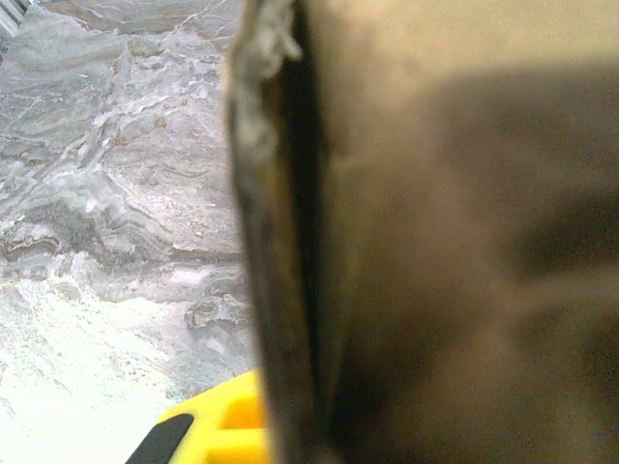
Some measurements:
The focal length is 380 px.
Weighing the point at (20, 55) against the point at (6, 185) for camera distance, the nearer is the point at (6, 185).
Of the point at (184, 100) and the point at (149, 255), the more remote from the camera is the point at (184, 100).
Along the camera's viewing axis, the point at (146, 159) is 38.1 centimeters out.
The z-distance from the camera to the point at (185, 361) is 29.6 centimeters.
